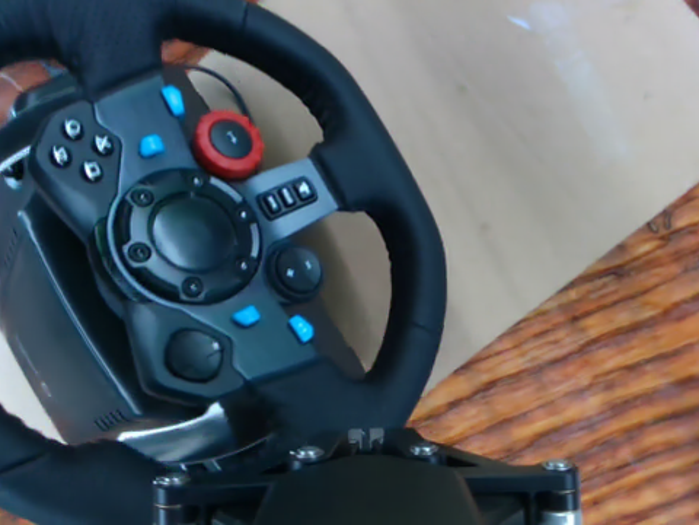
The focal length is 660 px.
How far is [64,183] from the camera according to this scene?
306mm

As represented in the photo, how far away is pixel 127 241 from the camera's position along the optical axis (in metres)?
0.308

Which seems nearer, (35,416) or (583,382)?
(583,382)

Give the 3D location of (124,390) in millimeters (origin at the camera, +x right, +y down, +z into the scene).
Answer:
(-117, 66, 347)

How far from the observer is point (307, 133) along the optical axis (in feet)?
1.570

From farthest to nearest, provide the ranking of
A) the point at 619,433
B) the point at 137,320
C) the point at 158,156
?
the point at 619,433
the point at 158,156
the point at 137,320

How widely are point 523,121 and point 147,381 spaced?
0.294m

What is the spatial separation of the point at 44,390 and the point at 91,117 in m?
0.206

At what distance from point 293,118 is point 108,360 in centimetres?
22.0

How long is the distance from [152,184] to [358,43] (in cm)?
21.0

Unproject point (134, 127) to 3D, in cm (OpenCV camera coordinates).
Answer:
(-10.5, -6.6, 32.7)

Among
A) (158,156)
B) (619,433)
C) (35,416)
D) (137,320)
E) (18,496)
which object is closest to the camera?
(18,496)

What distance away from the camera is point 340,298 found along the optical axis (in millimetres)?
481

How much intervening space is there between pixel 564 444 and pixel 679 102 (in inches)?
9.51

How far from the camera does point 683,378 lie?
438mm

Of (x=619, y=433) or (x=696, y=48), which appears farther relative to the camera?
(x=619, y=433)

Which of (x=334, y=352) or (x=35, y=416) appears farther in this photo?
(x=35, y=416)

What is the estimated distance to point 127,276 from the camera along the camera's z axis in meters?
0.307

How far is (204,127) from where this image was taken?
336 millimetres

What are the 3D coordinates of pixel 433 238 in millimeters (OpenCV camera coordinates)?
(47, -14, 368)

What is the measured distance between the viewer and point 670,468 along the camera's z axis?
44.4 cm

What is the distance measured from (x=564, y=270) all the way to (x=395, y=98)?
0.166 metres

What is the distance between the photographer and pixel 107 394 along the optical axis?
1.180 feet
